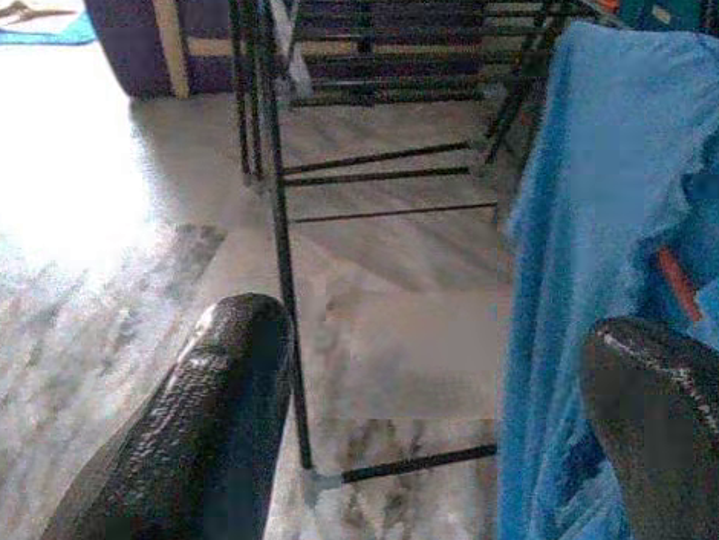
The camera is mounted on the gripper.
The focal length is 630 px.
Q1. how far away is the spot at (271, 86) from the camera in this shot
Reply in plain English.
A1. In camera coordinates, the spot at (271, 86) has a depth of 26.1 inches.

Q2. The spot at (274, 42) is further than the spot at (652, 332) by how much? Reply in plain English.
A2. Relative to the spot at (652, 332), the spot at (274, 42) is further back by 22.7 inches.

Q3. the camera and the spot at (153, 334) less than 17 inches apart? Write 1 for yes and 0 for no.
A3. 0

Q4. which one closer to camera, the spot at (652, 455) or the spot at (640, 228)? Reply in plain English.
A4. Between the spot at (640, 228) and the spot at (652, 455), the nearer to the camera turns out to be the spot at (652, 455).

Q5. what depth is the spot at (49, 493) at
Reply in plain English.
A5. Relative to the camera, the spot at (49, 493) sits at a depth of 33.4 inches.

